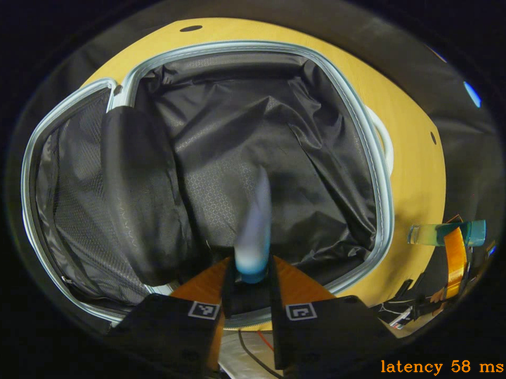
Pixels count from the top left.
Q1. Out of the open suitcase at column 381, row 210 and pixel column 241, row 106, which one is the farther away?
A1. pixel column 241, row 106

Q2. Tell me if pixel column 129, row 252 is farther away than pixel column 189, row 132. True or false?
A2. false

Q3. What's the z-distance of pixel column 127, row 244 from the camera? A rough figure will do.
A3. 9 centimeters

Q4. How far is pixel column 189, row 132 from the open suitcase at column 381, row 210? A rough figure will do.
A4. 22 centimeters

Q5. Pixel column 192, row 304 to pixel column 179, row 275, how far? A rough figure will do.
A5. 6 centimeters

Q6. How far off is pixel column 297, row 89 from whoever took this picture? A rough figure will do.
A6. 18 centimeters

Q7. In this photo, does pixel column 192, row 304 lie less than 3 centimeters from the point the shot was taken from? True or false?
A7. false

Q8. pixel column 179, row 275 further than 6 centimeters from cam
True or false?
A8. true

